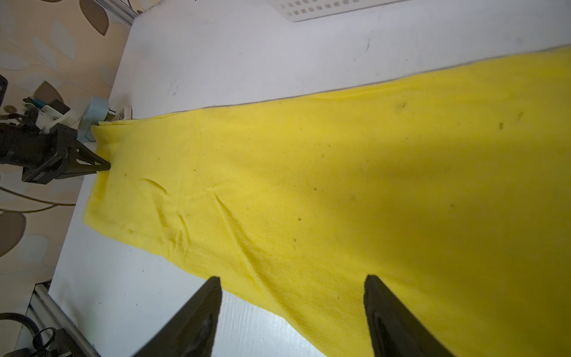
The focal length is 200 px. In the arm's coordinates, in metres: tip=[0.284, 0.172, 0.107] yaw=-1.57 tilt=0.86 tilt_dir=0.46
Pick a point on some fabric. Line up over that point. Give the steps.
Fabric: pixel (407, 180)
Spot straight below the gripper: (338, 267)
Gap right in the image ≈ 0.062 m
Gap up in the image ≈ 0.065 m
Image right, in the arm's axes = (cos(yaw), sin(yaw)) = (cos(-1.57), sin(-1.57)) = (0.001, -1.000)
Image up, in the arm's axes = (-sin(yaw), cos(yaw)) = (1.000, 0.001)
Move = gap right · image right + gap up · image up = 0.062 · (0.001, -1.000) + 0.065 · (1.000, 0.001) = (0.065, -0.062) m
Target = tip + move = (0.284, 0.172) + (0.065, -0.062) = (0.349, 0.110) m
Distance to move = √(0.065² + (-0.062)²) = 0.090 m
Already lined up (within 0.02 m)? 0.090 ≥ 0.02, so no
